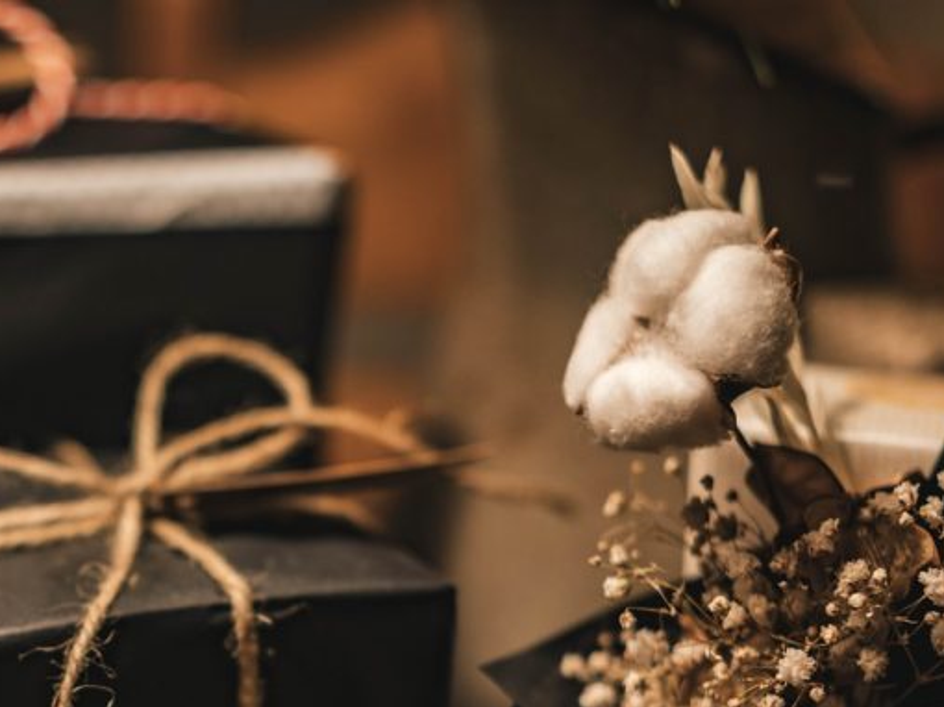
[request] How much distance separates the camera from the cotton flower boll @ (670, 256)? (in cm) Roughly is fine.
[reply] About 61cm
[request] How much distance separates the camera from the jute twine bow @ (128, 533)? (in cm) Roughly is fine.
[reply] About 68cm
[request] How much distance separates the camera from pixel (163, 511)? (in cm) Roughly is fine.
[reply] About 70cm
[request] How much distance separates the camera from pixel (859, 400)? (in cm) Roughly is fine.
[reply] About 66cm
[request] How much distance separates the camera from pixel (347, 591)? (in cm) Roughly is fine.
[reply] About 67cm
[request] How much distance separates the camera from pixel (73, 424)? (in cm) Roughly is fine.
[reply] About 83cm
